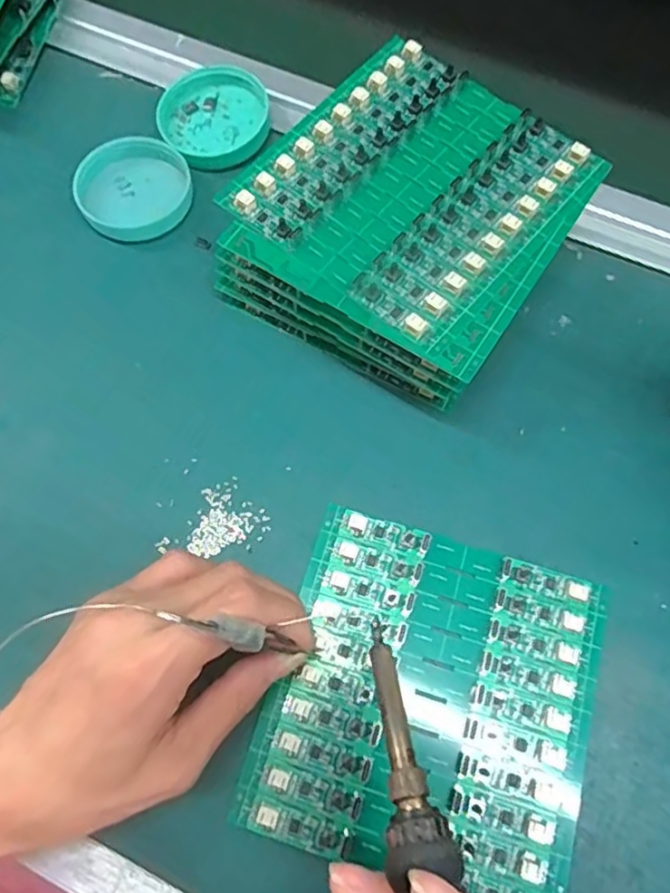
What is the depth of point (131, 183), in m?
0.35
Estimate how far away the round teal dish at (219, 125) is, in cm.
38.2
